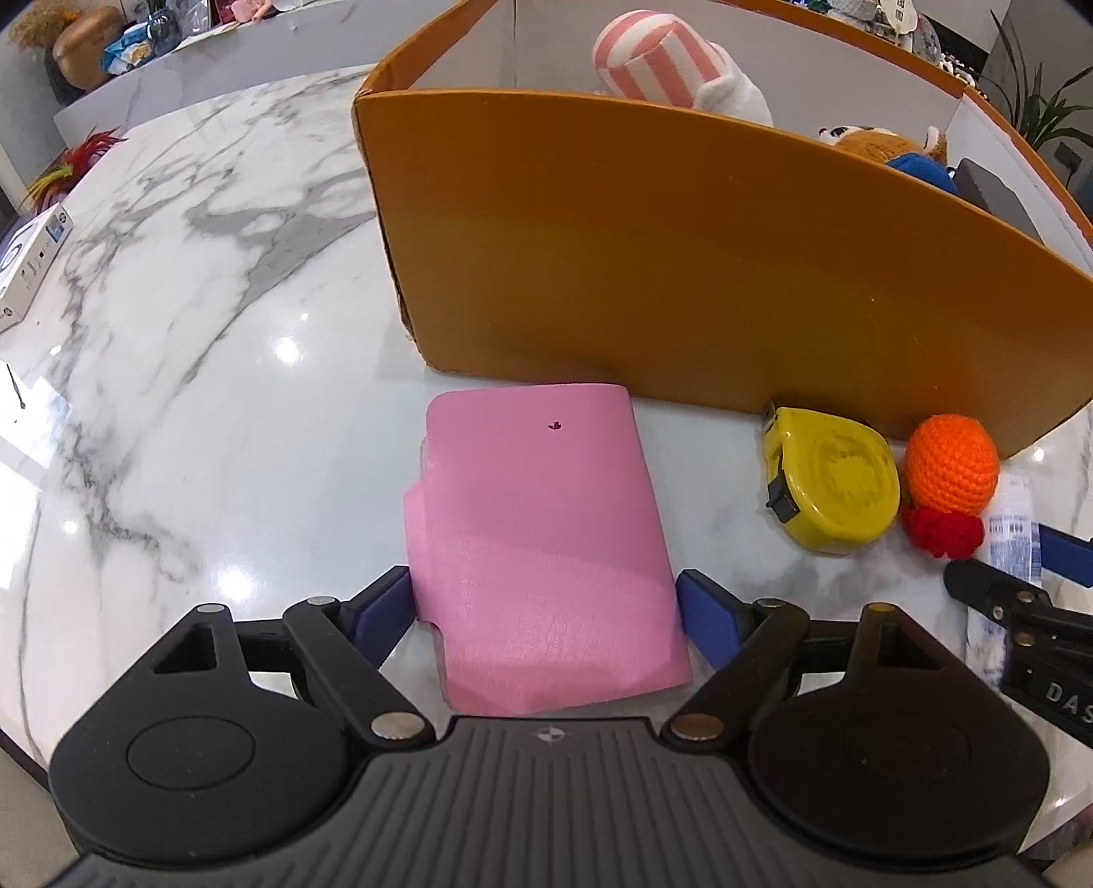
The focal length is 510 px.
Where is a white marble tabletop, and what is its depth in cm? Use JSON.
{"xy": [205, 410], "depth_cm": 18.1}
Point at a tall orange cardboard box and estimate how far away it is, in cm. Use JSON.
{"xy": [683, 274], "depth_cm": 13.4}
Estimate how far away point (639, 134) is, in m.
0.098
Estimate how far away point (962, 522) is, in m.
0.146
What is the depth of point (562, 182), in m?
0.113
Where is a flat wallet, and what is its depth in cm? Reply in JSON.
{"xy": [540, 540], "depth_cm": 13.3}
